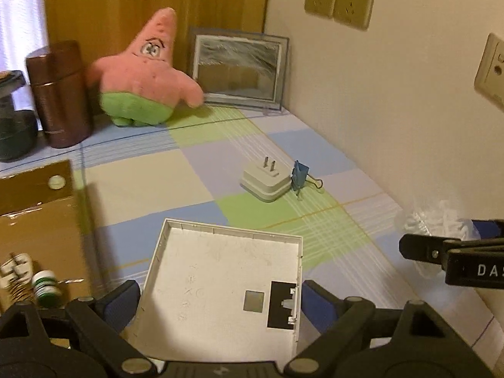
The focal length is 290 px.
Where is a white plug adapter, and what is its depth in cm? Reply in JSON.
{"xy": [267, 179], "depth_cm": 39.6}
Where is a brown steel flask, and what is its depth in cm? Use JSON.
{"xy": [54, 66], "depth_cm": 38.2}
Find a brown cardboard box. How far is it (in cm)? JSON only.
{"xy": [14, 214], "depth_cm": 34.8}
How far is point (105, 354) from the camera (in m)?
0.063
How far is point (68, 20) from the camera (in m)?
0.399
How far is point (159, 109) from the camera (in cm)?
49.6
